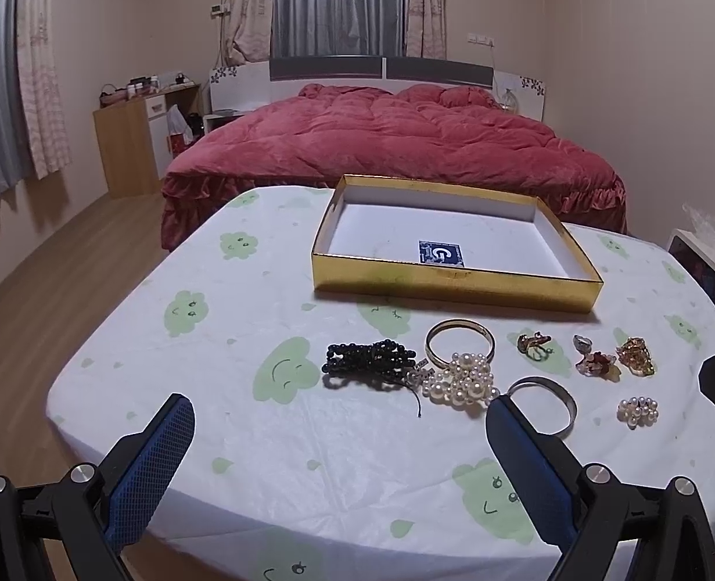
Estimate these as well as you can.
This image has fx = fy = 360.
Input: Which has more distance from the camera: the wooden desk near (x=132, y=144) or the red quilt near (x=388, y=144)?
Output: The wooden desk is more distant.
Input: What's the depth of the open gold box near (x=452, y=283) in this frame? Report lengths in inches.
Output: Its depth is about 12.1 inches.
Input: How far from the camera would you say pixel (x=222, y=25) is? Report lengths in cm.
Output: About 213.3 centimetres.
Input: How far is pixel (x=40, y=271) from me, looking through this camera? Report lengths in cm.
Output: I'd estimate 135.2 centimetres.
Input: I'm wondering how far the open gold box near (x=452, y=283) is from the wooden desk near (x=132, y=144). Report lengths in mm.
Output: 2487 millimetres or so.
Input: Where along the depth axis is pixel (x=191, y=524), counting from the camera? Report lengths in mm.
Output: I'd say 150 millimetres.
